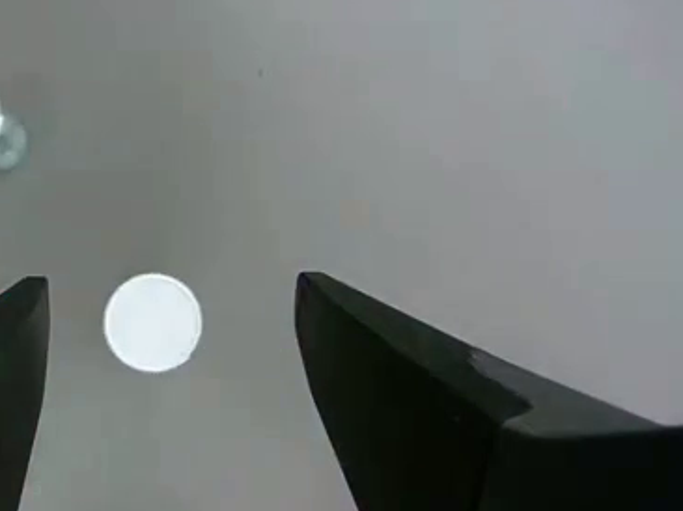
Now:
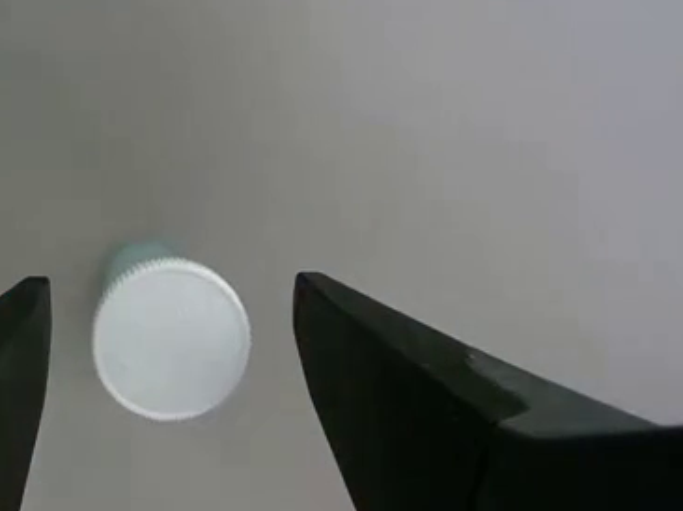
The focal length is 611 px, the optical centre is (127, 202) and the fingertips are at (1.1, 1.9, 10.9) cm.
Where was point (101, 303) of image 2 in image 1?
[111, 298]
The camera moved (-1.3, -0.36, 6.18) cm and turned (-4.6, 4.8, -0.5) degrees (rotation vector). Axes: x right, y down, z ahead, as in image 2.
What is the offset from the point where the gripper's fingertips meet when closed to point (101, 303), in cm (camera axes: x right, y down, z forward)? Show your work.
In image 1: (111, 298)
Lens distortion: small
Corrected for the turn = (111, 298) rotated by (4.6, -4.8, 0.5) degrees = (59, 248)
Disparity in y = 248 - 303 = -55 px
Pixels from centre = 248 - 202 = 46 px
Depth = (focal length · move down - pixels from centre · move ahead) / disparity = (611 · (-0.36) - 46 · 6.18) / (-55) = (-219.96 - 284.28) / (-55) = -504.24 / (-55) = 9.2 cm
Right of the camera = (x - centre x) · depth / focal length = (101 - 127) · 9.2 / 611 = -0.4 cm
Down from the camera = (y - centre y) · depth / focal length = (303 - 202) · 9.2 / 611 = 1.5 cm
From the fingertips = (right, down, depth) - fingertips = (-0.4, 1.5, 9.2) - (1.1, 1.9, 10.9) = (-1.5, -0.4, -1.7) cm
Between the fingers? yes
